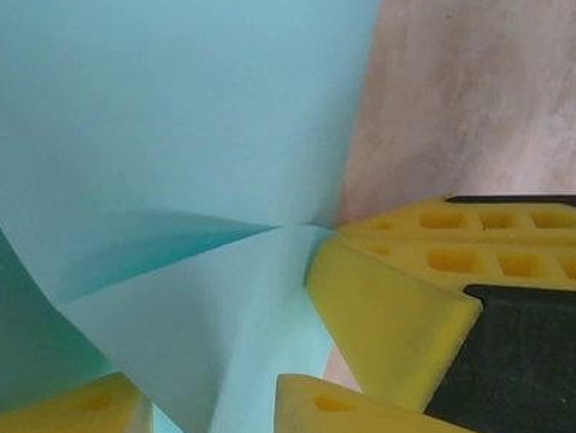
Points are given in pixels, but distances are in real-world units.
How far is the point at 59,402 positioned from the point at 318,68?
79 millimetres

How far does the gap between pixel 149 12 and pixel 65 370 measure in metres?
0.06

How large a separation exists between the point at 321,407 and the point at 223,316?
0.04 metres

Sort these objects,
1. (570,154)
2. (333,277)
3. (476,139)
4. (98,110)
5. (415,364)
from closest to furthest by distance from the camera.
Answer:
(98,110) → (415,364) → (333,277) → (476,139) → (570,154)

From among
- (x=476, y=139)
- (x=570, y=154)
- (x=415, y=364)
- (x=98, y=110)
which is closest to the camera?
(x=98, y=110)

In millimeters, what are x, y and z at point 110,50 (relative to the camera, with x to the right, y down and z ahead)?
(-25, -23, 79)

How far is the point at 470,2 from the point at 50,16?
5.27 inches

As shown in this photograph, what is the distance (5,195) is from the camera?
72 mm

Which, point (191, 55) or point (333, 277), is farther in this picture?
point (333, 277)

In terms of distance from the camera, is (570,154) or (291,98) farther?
(570,154)

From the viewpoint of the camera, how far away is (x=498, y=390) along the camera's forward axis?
101 mm

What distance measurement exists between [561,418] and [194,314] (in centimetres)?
6.3

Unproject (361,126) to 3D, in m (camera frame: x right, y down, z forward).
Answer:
(0.017, -0.021, 0.140)

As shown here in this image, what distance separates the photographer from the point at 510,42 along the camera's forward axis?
0.20 m

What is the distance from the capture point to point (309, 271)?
13.4 cm

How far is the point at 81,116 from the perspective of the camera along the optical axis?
78mm

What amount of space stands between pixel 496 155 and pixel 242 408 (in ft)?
0.47

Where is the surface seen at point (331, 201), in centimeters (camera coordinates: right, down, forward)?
(1.0, -0.4, 13.8)

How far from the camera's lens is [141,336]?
0.319ft

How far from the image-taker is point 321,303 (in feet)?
0.41

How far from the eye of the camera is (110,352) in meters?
0.09

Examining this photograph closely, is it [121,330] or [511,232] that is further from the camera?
[511,232]

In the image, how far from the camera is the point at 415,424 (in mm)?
77
